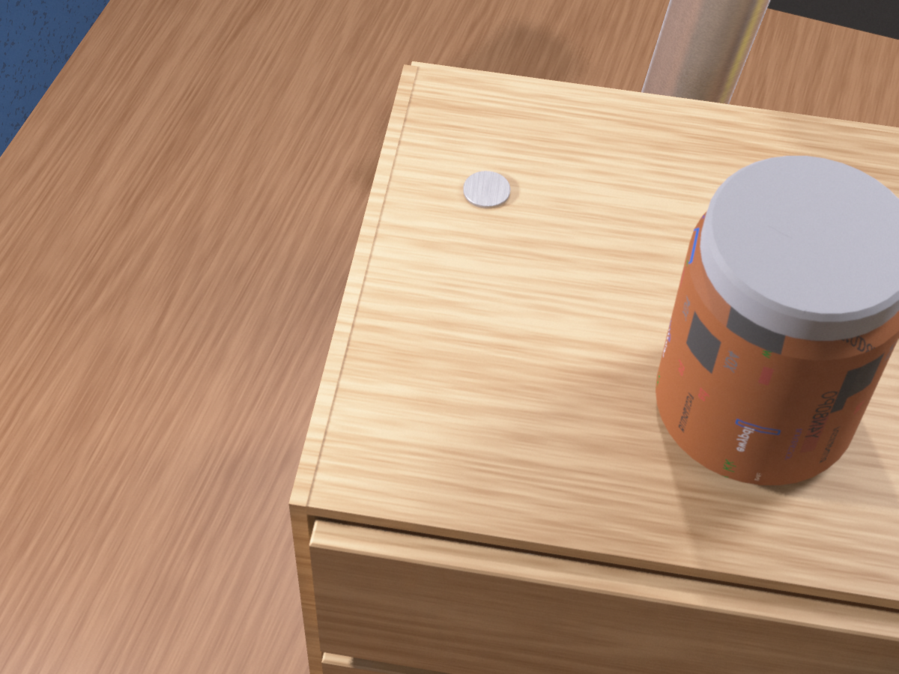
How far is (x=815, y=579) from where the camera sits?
573 millimetres

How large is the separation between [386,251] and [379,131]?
1.727 ft

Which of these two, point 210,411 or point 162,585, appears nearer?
point 162,585

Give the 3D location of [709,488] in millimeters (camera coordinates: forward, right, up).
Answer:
(596, 103, -60)

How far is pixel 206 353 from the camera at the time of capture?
1045 mm

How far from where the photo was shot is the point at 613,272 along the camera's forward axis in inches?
25.92

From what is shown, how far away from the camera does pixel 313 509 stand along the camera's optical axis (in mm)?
588

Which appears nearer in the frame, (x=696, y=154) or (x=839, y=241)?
(x=839, y=241)

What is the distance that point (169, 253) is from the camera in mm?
1097

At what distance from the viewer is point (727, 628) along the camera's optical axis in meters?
0.585

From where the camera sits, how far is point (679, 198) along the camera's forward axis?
685 millimetres

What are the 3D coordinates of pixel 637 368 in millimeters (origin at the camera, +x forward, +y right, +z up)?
(629, 79, -13)

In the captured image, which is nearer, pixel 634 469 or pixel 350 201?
pixel 634 469

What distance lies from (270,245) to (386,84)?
0.611ft

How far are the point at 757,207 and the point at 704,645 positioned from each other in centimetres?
18.2

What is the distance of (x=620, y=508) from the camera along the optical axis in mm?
589

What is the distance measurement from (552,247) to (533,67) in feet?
1.911
